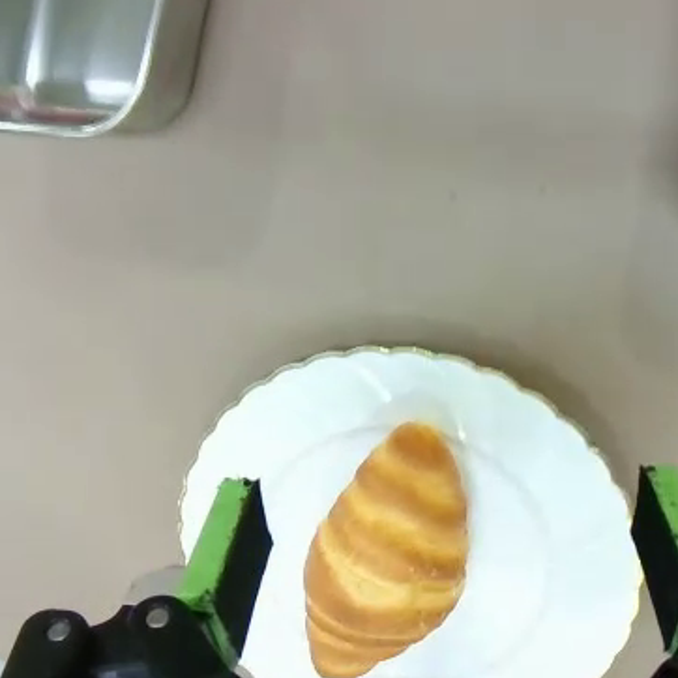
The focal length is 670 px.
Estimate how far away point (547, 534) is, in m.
0.285
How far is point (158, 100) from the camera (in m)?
0.262
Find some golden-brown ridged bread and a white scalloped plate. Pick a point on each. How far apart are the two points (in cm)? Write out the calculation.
Golden-brown ridged bread: pixel (384, 572), depth ≈ 26.5 cm
White scalloped plate: pixel (538, 626), depth ≈ 29.3 cm
Difference across the image ≈ 8.3 cm
Depth difference = 29.3 - 26.5 = 2.8 cm
Straight-line distance = √(difference across the image² + depth difference²) = √(8.3² + 2.8²) = 8.8 cm
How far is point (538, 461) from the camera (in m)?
0.279
